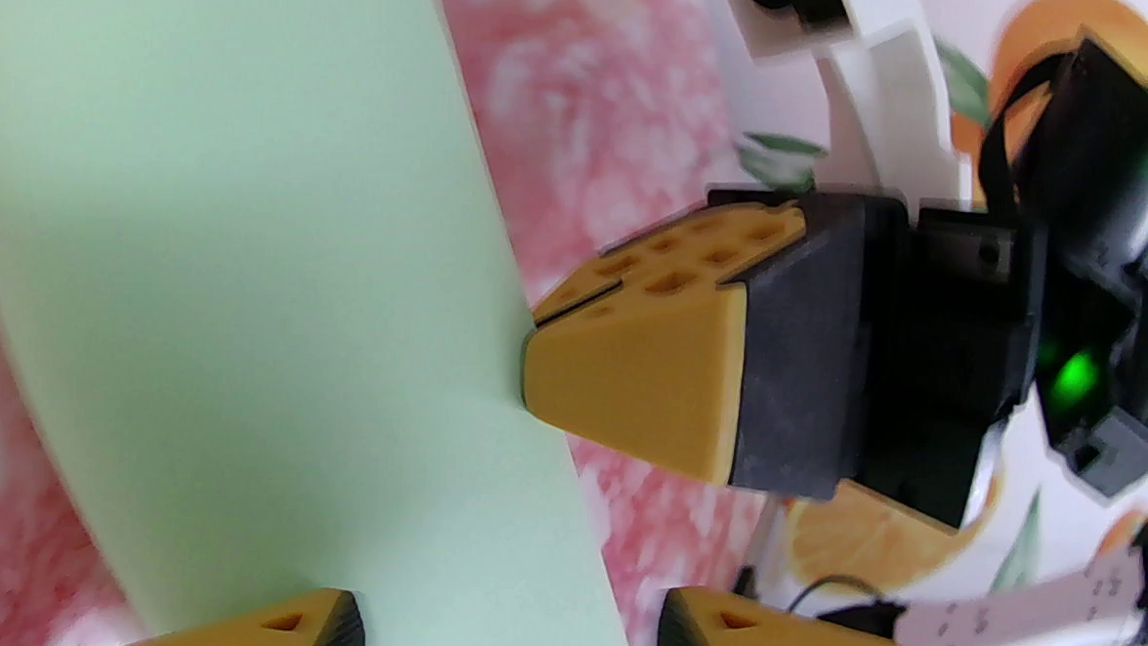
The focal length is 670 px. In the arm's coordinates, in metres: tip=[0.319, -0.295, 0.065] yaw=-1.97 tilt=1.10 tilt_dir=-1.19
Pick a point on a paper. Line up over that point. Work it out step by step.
Paper: at (237, 229)
Where the gripper would land: (399, 585)
Error right in the image ≈ -0.032 m
Error up in the image ≈ 0.053 m
Image right, in the arm's axes = (cos(yaw), sin(yaw)) = (cos(-1.97), sin(-1.97)) = (-0.389, -0.921)
Image up, in the arm's axes = (-sin(yaw), cos(yaw)) = (0.921, -0.389)
Move = error right · image right + error up · image up = -0.032 · (-0.389, -0.921) + 0.053 · (0.921, -0.389) = (0.061, 0.009) m
New position = tip + move = (0.319, -0.295) + (0.061, 0.009) = (0.380, -0.286) m
Distance to move = √(0.061² + 0.009²) = 0.062 m
Lined up already (within 0.02 m)? 0.062 ≥ 0.02, so no
